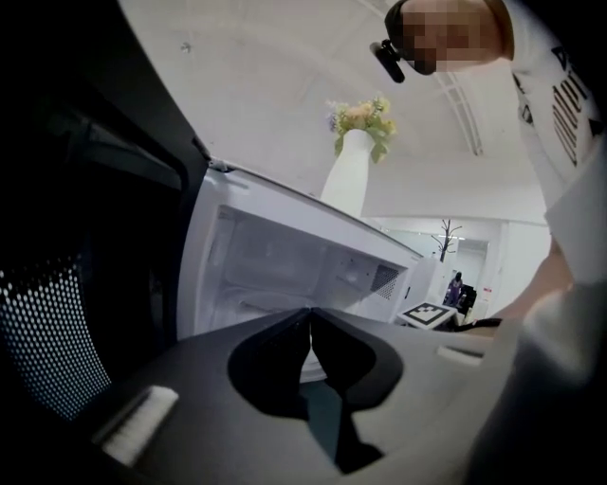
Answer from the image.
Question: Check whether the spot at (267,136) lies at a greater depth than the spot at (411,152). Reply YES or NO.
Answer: YES

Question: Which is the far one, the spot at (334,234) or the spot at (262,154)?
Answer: The spot at (262,154)

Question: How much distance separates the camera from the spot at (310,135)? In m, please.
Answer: 3.02 m

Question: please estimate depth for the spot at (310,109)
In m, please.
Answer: 2.30 m

